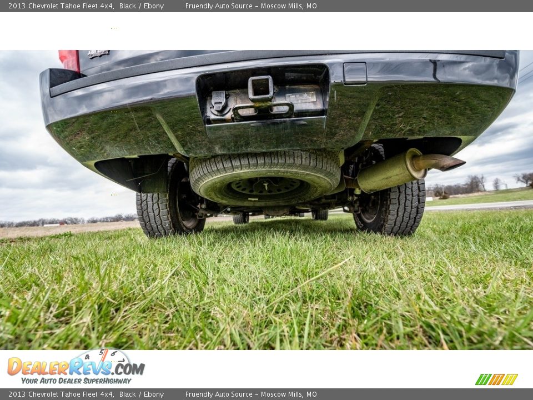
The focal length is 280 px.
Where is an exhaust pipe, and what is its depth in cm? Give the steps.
Pixel: (402, 170)
Opposite edges: (346, 185), (465, 161)
Apparent size = √((465 − 346)² + (185 − 161)²) = 121 px
Actual size ≈ 64.3 cm
Depth = focal length × actual size / apparent size = 280 × 64.3 / 121 = 148.8 cm
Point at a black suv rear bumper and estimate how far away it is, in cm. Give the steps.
Pixel: (340, 127)
Opposite edges: (43, 114), (513, 90)
Apparent size = √((513 − 43)² + (114 − 90)²) = 471 px
Actual size ≈ 190.6 cm
Depth = focal length × actual size / apparent size = 280 × 190.6 / 471 = 113.3 cm
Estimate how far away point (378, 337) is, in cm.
69.8
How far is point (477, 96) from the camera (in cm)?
112.2
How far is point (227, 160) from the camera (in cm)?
139.1
